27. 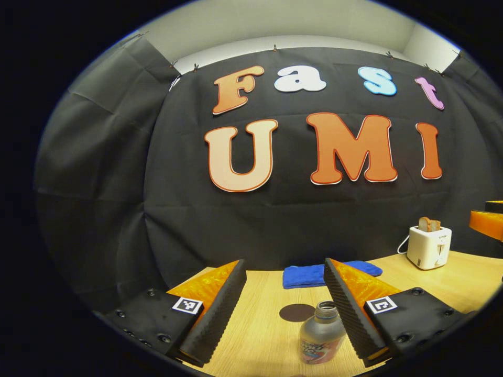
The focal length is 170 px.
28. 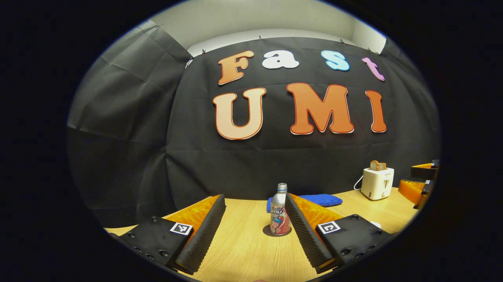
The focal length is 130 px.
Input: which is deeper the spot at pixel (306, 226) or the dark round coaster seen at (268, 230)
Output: Depth comparison of the spot at pixel (306, 226) and the dark round coaster seen at (268, 230): the farther is the dark round coaster seen at (268, 230).
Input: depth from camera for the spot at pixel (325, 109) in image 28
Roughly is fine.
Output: Along the camera's viewing axis, the spot at pixel (325, 109) in image 28 is 54 centimeters out.
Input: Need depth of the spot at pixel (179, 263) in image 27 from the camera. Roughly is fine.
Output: Looking through the camera, the spot at pixel (179, 263) in image 27 is about 63 centimeters away.
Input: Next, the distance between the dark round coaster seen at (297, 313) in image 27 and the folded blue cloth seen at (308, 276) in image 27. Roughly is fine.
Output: The real-world distance between the dark round coaster seen at (297, 313) in image 27 and the folded blue cloth seen at (308, 276) in image 27 is approximately 19 centimeters.
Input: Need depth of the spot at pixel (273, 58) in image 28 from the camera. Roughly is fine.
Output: The depth of the spot at pixel (273, 58) in image 28 is 63 centimeters.
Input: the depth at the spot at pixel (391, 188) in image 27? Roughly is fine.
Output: The spot at pixel (391, 188) in image 27 is at a depth of 48 centimeters.
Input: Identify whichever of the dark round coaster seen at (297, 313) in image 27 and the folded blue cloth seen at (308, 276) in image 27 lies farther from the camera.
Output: Of the two, the dark round coaster seen at (297, 313) in image 27 and the folded blue cloth seen at (308, 276) in image 27, the farther is the folded blue cloth.
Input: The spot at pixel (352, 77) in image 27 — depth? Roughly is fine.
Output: Measured from the camera, the spot at pixel (352, 77) in image 27 is 53 centimeters away.
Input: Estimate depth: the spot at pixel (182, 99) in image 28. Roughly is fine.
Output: From where the picture was taken, the spot at pixel (182, 99) in image 28 is about 71 centimeters away.
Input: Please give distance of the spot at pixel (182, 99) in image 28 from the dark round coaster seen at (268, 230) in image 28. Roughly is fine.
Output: Measured in 3D, the distance from the spot at pixel (182, 99) in image 28 to the dark round coaster seen at (268, 230) in image 28 is 93 centimeters.
